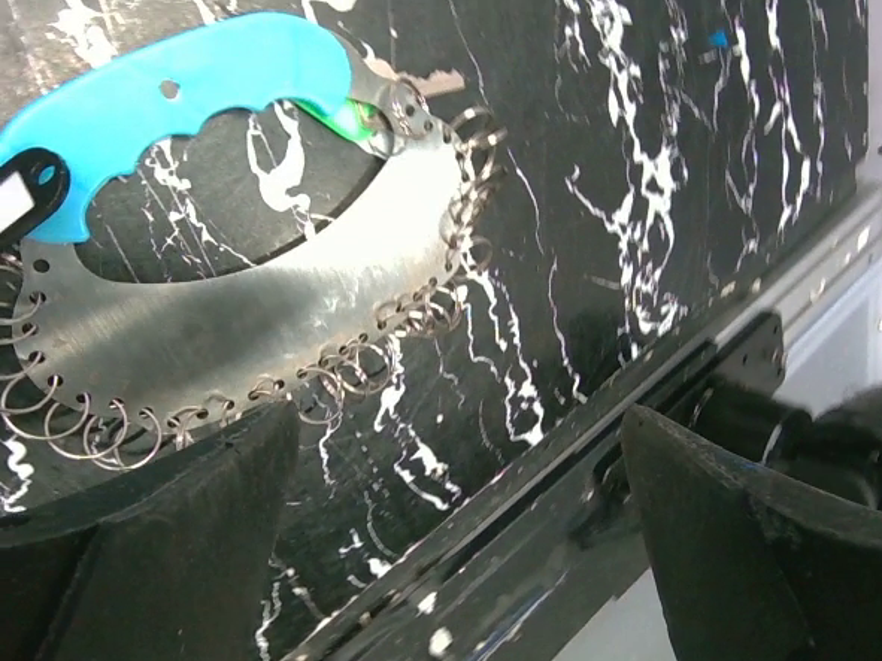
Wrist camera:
Scanning the gripper left-to-right across the camera view, does it line up with the blue grip located at (246, 60) before or after crossing where it is now?
Before.
Does dragging the silver plate located at (164, 349) leftward take it away from the middle of the image?
Yes.
